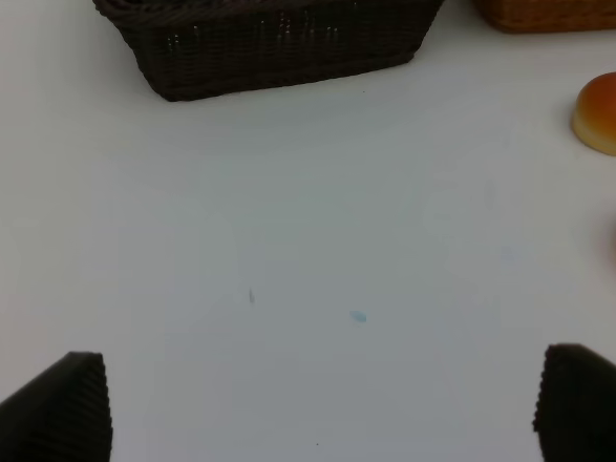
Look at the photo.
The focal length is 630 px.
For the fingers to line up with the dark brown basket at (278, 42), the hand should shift 2.2 cm left.
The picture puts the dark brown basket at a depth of 50.5 cm.
